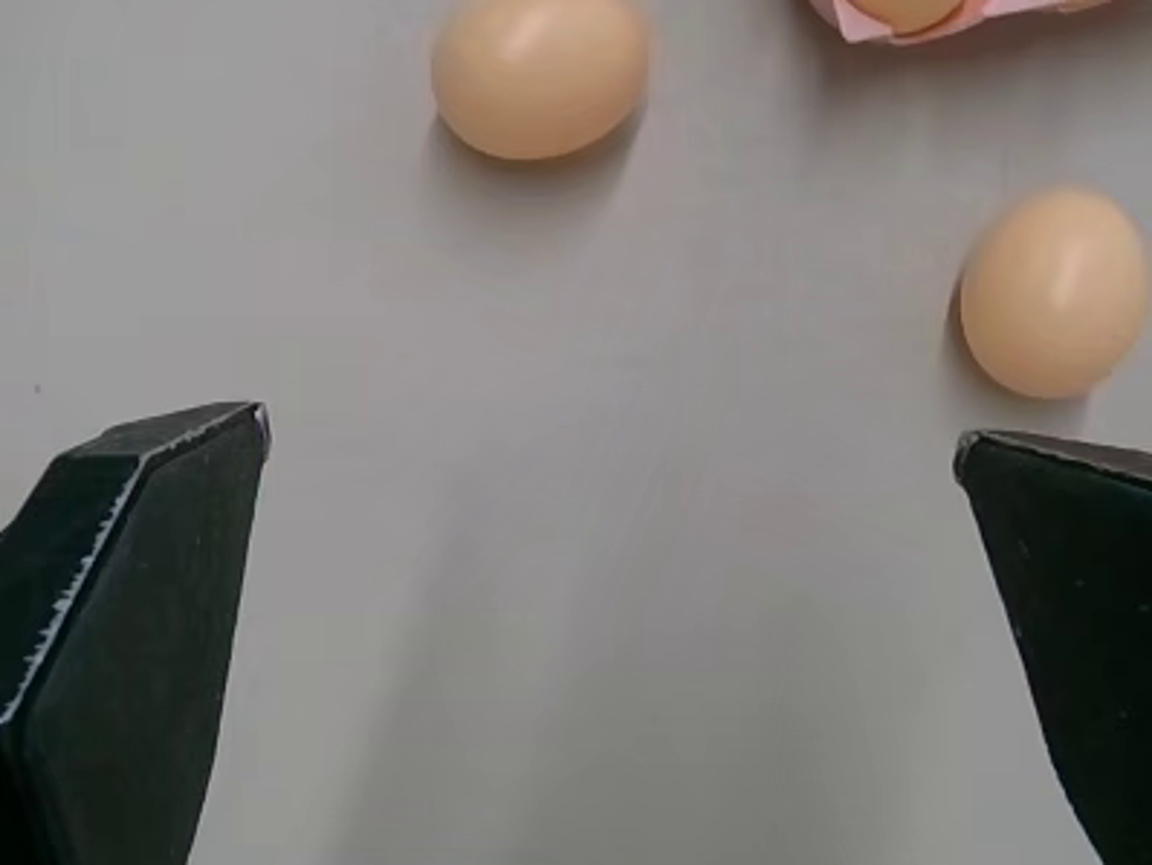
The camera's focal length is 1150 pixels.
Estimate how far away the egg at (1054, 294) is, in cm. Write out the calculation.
Real span ~ 4.5 cm
Edges: (981, 368), (1129, 220)
Span in pixels = sqrt((1129 - 981)**2 + (368 - 220)**2) = 209 px
Distance from the camera = focal length * real span / span in pixels = 1150 * 4.5 / 209 = 24.8 cm
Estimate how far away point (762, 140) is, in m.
0.26
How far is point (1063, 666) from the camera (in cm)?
8.6
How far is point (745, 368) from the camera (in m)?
0.25
